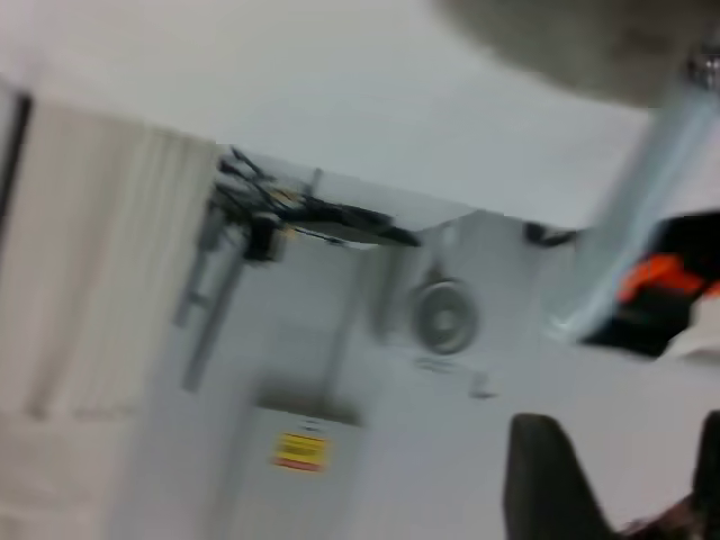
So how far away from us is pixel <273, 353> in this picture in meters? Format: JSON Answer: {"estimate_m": 2.66}
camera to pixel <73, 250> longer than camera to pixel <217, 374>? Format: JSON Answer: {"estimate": false}
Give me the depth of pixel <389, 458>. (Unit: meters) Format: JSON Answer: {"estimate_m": 2.72}
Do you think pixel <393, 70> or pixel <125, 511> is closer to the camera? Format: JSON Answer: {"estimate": "pixel <393, 70>"}
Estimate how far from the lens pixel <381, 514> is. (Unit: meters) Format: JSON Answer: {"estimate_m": 2.71}
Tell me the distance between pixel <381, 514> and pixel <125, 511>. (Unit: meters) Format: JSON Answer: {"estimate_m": 0.98}
